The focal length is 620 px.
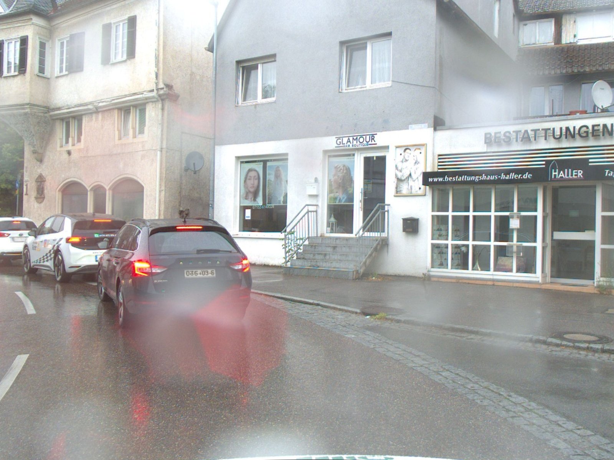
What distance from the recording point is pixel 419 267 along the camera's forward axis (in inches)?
626

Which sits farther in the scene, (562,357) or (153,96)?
(153,96)

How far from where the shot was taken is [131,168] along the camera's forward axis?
2292cm

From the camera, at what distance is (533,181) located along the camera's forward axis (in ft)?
45.6

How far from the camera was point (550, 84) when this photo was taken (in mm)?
23538

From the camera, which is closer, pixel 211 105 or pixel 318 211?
pixel 318 211

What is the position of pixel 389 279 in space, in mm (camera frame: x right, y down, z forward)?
(2029, 1155, 15149)

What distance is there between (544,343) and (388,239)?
844 centimetres

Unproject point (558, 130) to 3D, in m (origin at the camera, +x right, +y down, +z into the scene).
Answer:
(5.72, -2.17, 14.01)

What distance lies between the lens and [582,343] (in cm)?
792

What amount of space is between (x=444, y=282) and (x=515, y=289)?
5.74 feet

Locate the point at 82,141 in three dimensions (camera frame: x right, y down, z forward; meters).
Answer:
(-9.03, -3.39, 25.00)

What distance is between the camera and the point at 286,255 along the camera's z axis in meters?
18.4

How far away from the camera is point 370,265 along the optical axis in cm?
1671

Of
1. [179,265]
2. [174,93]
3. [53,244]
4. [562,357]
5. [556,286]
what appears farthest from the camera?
[174,93]

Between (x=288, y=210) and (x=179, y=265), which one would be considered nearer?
(x=179, y=265)

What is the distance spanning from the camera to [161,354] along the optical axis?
7.87m

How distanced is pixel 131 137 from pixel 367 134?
33.5 feet

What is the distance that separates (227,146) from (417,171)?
673 centimetres

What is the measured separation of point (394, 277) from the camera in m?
15.9

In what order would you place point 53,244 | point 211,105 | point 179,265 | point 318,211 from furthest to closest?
point 211,105, point 318,211, point 53,244, point 179,265

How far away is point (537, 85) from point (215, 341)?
19788 mm

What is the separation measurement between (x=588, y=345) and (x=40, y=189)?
24.5 metres
